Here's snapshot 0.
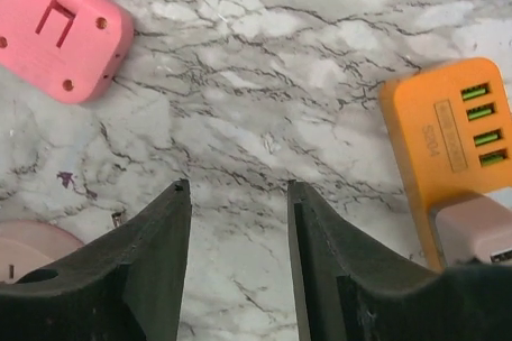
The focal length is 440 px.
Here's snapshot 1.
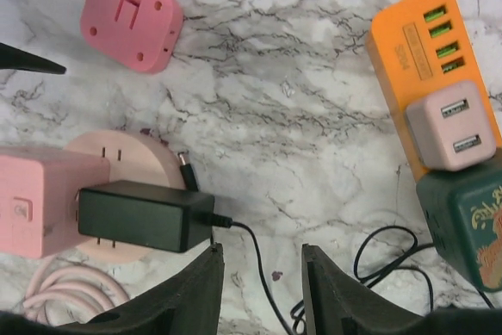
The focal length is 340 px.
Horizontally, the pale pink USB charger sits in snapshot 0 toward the left.
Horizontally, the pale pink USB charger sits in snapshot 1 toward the right.
